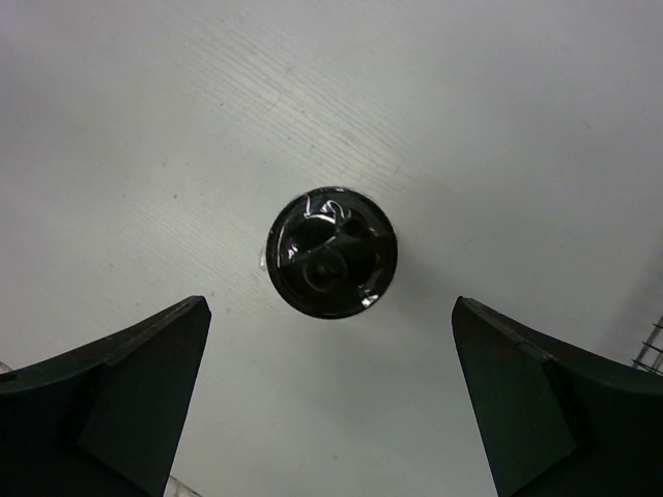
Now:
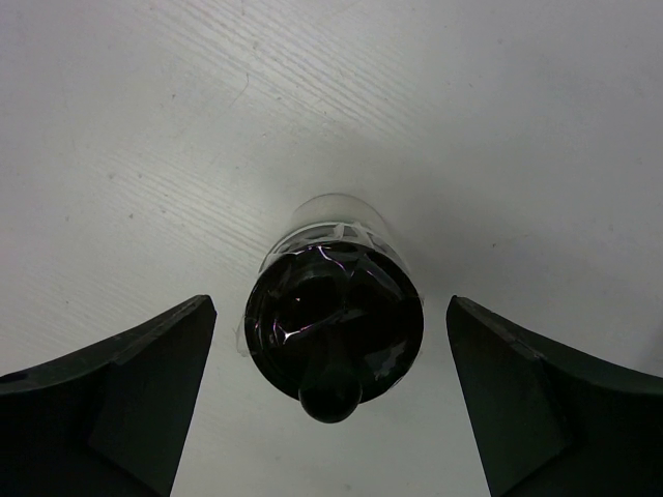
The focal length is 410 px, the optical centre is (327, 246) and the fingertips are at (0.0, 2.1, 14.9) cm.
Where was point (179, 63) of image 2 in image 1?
[229, 80]
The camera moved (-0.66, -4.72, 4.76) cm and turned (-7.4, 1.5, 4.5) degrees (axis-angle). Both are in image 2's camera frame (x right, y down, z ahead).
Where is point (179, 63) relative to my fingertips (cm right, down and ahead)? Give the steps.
Match in image 1: (229, 80)
Lens distortion: small
Without the rotation = (229, 80) rotated by (7.4, -1.5, -4.5) degrees = (195, 23)
Shift in y = 23 - 63 = -40 px
Pixels from centre = 23 - 246 = -223 px
Depth = (focal length * move down - pixels from centre * move ahead) / shift = (410 * (-4.72) - (-223) * 4.76) / (-40) = (-1935.2 - (-1061.48)) / (-40) = -873.72 / (-40) = 21.8 cm
Right of the camera ~ -8.0 cm
Down from the camera ~ -9.9 cm
From the fingertips = (right, down, depth) - fingertips = (-8.0, -9.9, 21.8) - (0.0, 2.1, 14.9) = (-8.0, -12.0, 6.9) cm
Between the fingers? no
